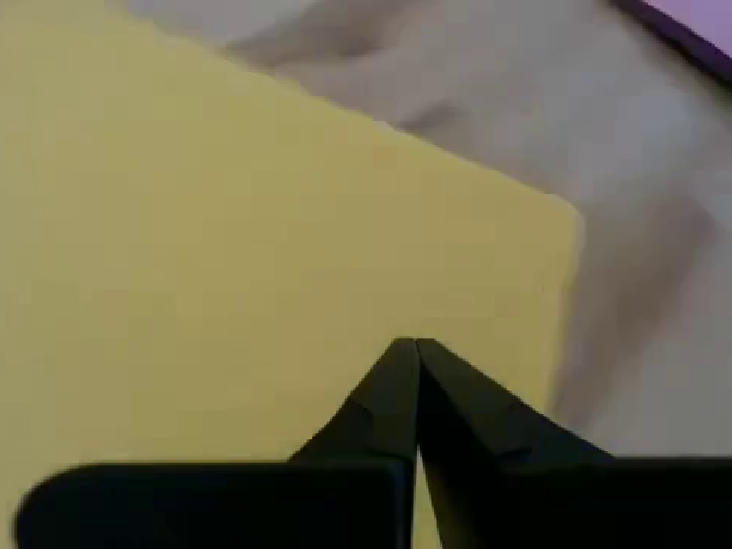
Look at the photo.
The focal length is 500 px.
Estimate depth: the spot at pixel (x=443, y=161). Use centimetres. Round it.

around 23 centimetres

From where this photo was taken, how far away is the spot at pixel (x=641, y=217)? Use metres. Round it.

around 0.25 metres

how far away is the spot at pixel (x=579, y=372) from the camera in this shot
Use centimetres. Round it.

around 20 centimetres

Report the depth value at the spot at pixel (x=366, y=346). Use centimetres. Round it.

around 19 centimetres

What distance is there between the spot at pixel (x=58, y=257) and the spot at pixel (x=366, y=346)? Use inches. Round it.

around 5 inches

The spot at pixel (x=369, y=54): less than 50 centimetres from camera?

yes

